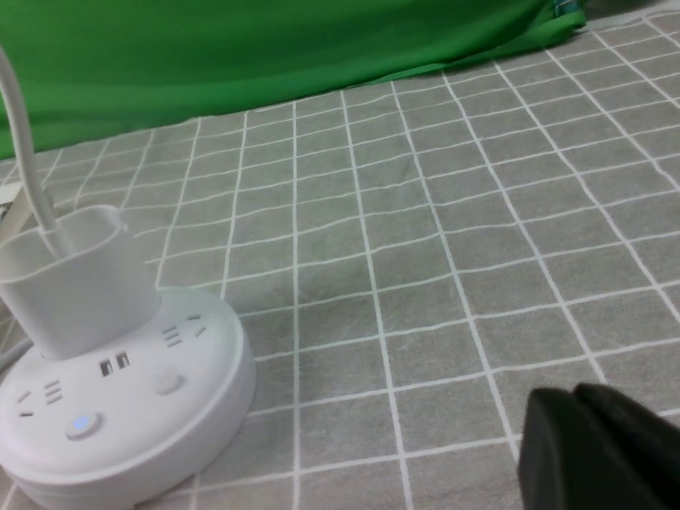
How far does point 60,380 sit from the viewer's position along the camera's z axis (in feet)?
1.069

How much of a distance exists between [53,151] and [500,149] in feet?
1.439

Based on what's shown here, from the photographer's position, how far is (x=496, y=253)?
1.262ft

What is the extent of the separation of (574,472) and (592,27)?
62.7 centimetres

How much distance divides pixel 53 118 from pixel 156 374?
422 mm

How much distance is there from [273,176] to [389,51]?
198 millimetres

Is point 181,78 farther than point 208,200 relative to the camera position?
Yes

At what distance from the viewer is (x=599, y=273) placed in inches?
13.95

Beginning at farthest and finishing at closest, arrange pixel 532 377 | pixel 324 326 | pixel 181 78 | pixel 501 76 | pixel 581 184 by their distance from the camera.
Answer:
pixel 181 78 → pixel 501 76 → pixel 581 184 → pixel 324 326 → pixel 532 377

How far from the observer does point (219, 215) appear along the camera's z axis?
0.485 m

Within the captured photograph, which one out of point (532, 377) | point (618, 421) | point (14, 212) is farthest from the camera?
point (14, 212)

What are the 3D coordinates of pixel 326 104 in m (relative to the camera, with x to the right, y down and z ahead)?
(-0.013, -0.142, 0.610)

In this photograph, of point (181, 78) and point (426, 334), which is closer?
point (426, 334)

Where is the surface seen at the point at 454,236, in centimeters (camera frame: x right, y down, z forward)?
(7.2, -1.2, 40.7)

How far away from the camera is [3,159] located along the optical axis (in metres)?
0.648

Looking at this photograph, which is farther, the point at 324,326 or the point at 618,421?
the point at 324,326

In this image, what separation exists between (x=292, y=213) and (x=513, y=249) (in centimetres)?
16.2

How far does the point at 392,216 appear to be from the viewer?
438 mm

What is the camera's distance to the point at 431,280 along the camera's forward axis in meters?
0.377

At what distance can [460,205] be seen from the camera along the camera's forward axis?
43.3 cm

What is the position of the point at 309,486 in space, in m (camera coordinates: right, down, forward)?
(-0.014, 0.103, 0.283)

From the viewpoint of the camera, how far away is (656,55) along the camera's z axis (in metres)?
0.551

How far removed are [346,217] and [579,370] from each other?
0.196 metres
